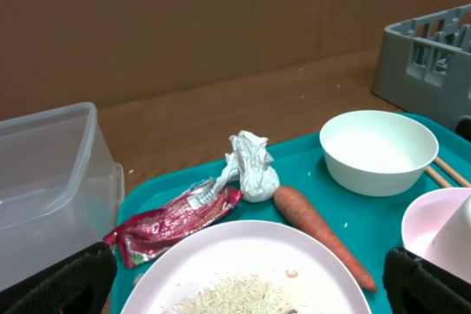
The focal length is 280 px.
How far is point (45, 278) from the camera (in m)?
0.067
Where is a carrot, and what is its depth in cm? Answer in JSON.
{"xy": [295, 208], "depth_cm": 27.4}
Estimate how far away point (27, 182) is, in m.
0.366
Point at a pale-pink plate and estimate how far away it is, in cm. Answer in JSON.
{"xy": [433, 208], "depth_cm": 24.6}
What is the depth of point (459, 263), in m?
0.185
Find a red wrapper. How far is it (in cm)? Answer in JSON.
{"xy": [155, 229], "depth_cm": 27.2}
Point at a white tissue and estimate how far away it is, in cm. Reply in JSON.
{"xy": [248, 168], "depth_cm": 29.8}
